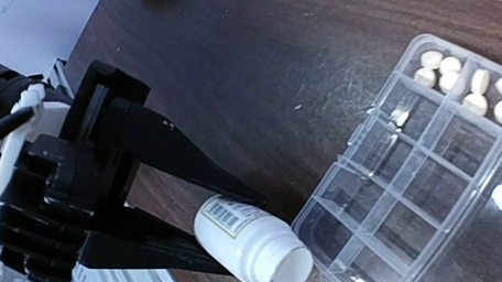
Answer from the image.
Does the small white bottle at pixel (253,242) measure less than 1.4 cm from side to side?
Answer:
No
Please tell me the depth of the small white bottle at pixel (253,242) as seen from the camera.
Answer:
15.0 cm
